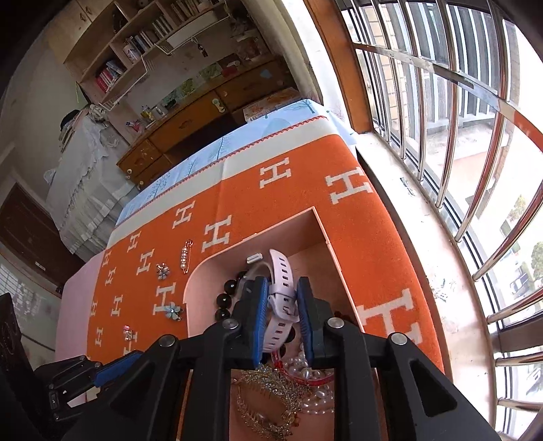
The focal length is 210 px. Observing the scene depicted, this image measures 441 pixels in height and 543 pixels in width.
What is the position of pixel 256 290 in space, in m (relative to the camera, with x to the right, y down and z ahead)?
(-0.012, 0.029, 0.100)

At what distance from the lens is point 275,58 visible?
717 millimetres

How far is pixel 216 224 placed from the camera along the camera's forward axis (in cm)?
27.3

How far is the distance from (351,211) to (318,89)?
1.595 feet

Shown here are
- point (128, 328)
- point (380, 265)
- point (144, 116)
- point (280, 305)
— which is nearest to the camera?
point (280, 305)

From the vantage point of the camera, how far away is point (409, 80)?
442 mm

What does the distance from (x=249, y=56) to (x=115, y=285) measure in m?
1.23

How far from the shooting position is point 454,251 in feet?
1.33

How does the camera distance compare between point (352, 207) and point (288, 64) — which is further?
point (288, 64)

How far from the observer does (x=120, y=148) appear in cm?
111.0

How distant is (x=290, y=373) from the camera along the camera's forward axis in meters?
0.12

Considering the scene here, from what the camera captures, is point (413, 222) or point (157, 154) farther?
point (157, 154)

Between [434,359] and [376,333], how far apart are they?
54 millimetres

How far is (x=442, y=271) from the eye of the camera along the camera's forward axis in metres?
0.40

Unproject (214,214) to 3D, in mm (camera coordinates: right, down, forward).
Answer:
(-94, -27, 287)

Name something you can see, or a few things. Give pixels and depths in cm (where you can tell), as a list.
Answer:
- tray [322, 235]
- barred window [441, 102]
- watch strap [282, 276]: 11.9 cm

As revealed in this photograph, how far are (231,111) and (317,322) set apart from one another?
1.11m

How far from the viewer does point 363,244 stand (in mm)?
173
